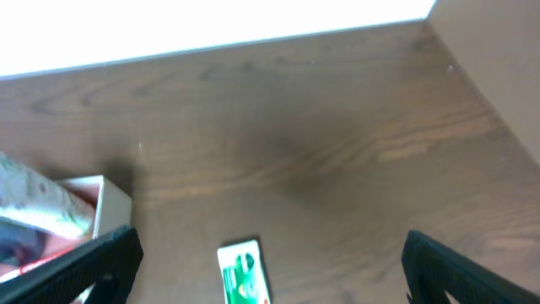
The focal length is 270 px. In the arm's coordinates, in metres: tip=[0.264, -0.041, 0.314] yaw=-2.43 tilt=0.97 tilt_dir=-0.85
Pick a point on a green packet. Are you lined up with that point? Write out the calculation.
Green packet: at (239, 256)
Where the gripper would land if lowered straight down: (271, 299)
Error right in the picture ≈ -0.045 m
Error up in the picture ≈ 0.051 m
Picture right, in the arm's axes = (cos(yaw), sin(yaw)) = (cos(-2.43), sin(-2.43)) = (-0.757, -0.653)
Picture up, in the arm's axes = (-sin(yaw), cos(yaw)) = (0.653, -0.757)
Move = error right * picture right + error up * picture up = -0.045 * (-0.757, -0.653) + 0.051 * (0.653, -0.757) = (0.067, -0.009) m
New position = tip + move = (0.264, -0.041) + (0.067, -0.009) = (0.331, -0.050) m
Distance to move = sqrt(0.067^2 + (-0.009)^2) = 0.068 m
Lined up (within 0.02 m)? 0.068 >= 0.02, so no
